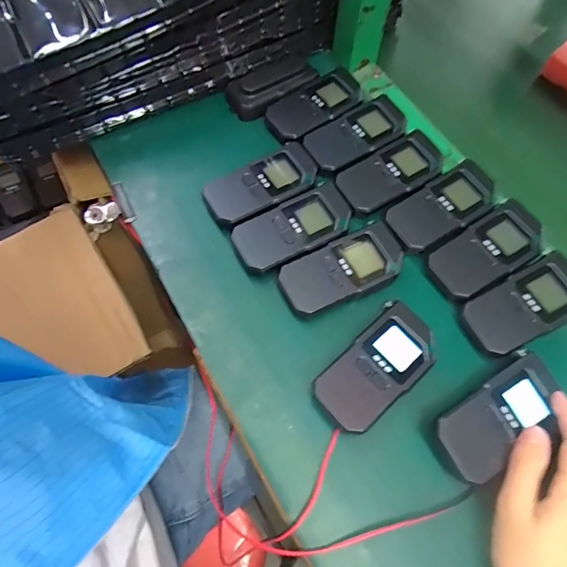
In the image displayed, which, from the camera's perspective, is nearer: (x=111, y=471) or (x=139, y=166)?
(x=111, y=471)

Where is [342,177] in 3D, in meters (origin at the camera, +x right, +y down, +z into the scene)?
(0.060, -0.107, 0.418)

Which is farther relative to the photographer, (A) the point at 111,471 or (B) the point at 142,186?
(B) the point at 142,186

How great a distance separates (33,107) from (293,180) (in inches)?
10.36

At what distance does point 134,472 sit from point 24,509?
81mm

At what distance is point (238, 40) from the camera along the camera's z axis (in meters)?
0.451

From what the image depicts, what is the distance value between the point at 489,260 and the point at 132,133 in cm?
38.9

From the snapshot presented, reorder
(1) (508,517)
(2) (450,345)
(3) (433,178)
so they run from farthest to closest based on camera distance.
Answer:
(3) (433,178), (2) (450,345), (1) (508,517)

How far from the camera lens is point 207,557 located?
1.754 ft

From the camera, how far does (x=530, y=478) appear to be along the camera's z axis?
0.288m

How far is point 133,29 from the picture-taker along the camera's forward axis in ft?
1.271

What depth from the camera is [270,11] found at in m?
0.443

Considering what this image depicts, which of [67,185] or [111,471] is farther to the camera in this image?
[67,185]

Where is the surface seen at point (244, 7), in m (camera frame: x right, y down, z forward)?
(-0.040, -0.286, 0.427)

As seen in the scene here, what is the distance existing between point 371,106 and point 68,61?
301 mm

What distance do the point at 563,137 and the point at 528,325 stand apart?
0.386 metres

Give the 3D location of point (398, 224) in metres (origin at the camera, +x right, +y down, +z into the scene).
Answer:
(0.110, -0.056, 0.394)

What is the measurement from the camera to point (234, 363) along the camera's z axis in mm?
350

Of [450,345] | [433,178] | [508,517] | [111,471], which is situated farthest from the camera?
[433,178]

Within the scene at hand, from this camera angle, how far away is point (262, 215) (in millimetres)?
392

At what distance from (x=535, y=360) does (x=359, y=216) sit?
0.195m

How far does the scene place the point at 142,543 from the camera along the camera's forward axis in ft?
1.187

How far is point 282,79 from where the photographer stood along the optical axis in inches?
18.05
